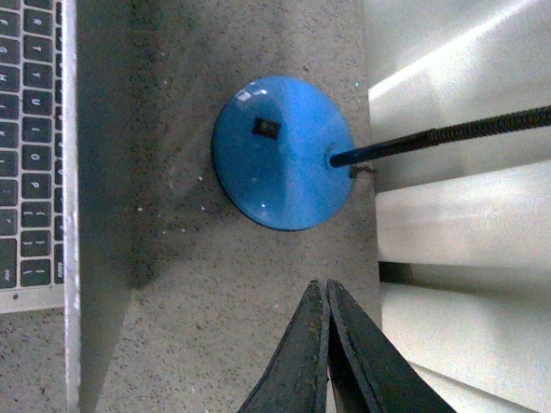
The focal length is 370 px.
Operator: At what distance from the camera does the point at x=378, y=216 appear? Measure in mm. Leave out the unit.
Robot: 377
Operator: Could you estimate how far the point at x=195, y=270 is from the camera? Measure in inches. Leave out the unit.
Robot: 11.7
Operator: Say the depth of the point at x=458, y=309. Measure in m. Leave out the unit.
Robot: 0.300
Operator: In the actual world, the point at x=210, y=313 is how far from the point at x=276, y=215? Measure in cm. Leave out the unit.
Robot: 9.7
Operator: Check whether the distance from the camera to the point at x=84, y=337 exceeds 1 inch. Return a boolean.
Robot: true
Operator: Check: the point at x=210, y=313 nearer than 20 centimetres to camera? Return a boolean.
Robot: false
